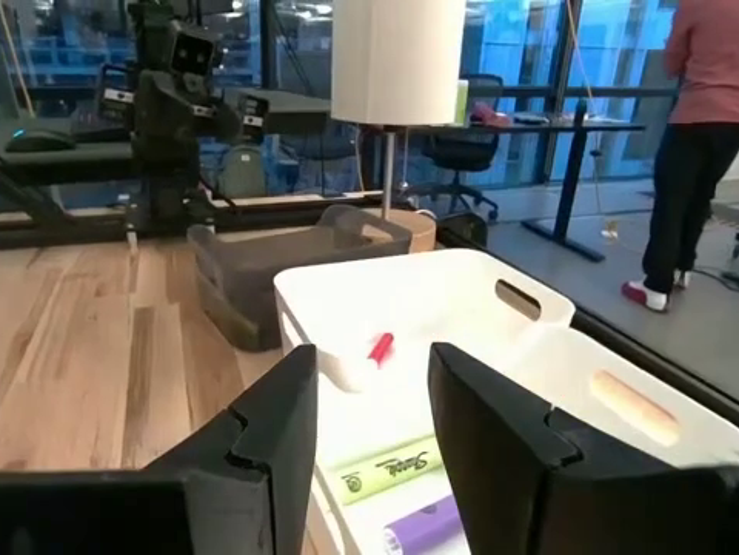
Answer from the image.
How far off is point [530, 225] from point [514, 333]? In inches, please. 133.8 inches or so.
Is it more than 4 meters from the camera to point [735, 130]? Nope
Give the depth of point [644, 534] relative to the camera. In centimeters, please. Roughly 4.5 centimeters from the viewpoint.
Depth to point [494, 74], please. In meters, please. Roughly 3.907 meters.
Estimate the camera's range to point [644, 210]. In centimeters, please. About 403.2 centimeters.
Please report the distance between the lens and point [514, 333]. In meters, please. Somewhere near 0.420 meters.
